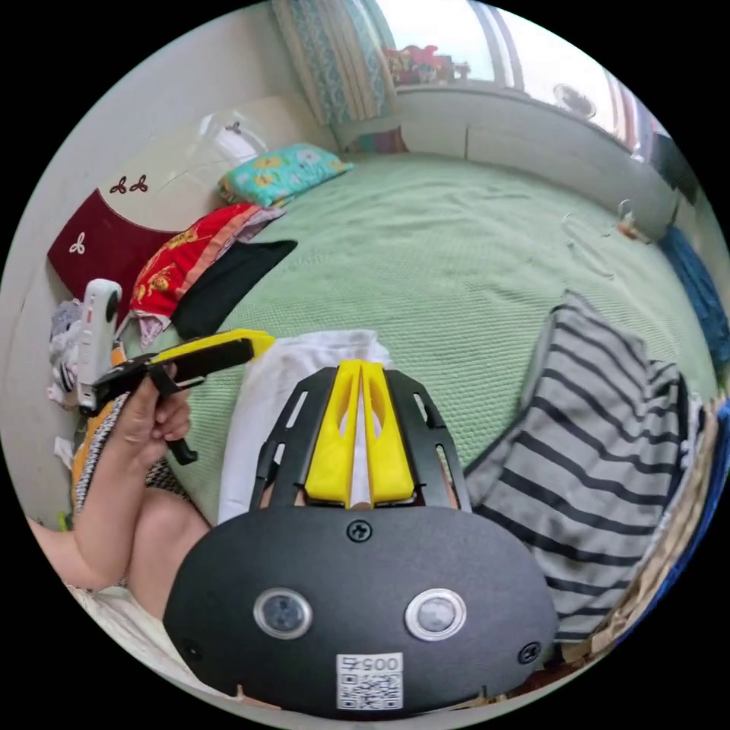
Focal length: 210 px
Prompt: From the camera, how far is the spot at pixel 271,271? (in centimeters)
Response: 35.3 centimeters.

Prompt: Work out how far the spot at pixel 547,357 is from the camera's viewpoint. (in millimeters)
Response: 155 millimeters.

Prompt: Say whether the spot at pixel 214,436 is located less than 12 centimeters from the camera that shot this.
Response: No.

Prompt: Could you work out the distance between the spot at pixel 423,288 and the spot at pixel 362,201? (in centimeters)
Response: 37.5 centimeters.

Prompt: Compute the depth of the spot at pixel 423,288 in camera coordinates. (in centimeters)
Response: 26.0 centimeters.

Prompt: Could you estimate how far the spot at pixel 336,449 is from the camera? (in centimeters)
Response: 7.1 centimeters.

